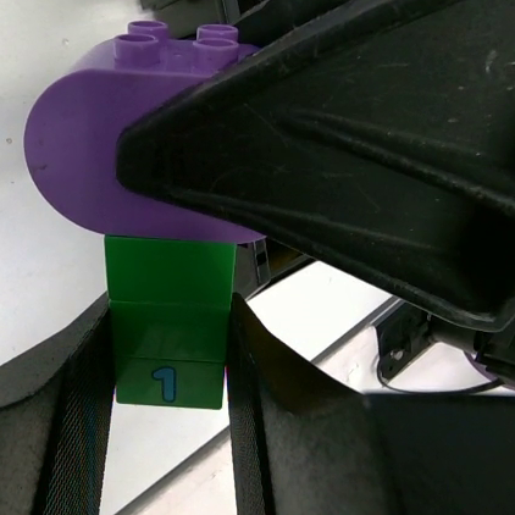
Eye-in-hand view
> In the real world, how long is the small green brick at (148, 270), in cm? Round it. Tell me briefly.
Around 3 cm long.
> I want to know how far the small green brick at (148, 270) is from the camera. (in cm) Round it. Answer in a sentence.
The small green brick at (148, 270) sits about 12 cm away.
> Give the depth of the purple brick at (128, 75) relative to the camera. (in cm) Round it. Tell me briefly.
Close to 9 cm.
